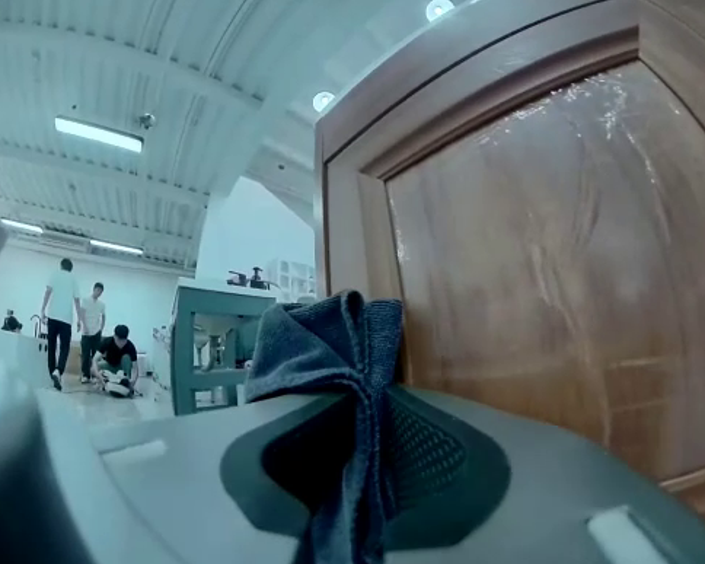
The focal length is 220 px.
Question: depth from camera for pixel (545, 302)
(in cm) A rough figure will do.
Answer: 8 cm

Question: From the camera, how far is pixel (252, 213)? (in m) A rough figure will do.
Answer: 4.05 m

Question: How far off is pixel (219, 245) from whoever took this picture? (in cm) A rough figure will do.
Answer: 296 cm

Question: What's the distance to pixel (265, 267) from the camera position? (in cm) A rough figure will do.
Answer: 398 cm

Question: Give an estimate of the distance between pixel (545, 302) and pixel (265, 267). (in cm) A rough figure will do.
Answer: 426 cm

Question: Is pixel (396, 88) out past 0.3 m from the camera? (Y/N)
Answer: N

